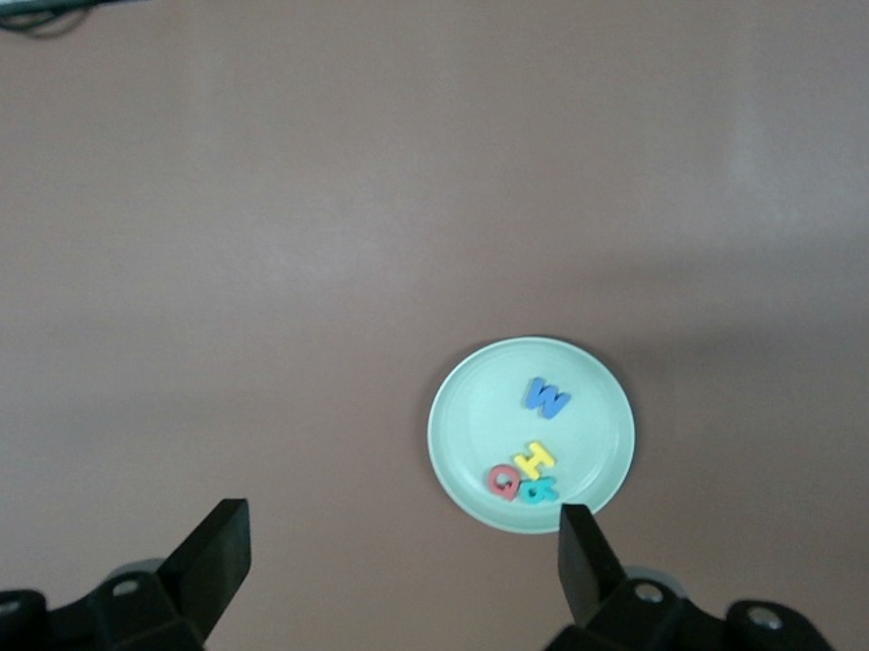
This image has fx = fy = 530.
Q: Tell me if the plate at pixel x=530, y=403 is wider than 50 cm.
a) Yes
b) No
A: b
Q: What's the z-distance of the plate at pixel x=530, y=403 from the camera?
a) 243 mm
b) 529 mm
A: b
